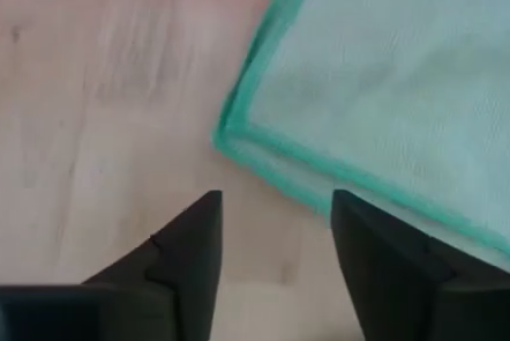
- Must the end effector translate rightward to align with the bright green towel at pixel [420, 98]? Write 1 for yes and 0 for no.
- 1
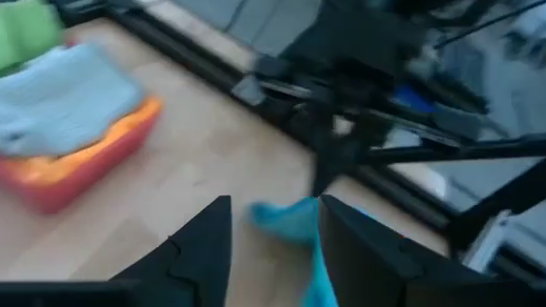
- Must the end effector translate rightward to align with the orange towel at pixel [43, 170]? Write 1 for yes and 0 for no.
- 0
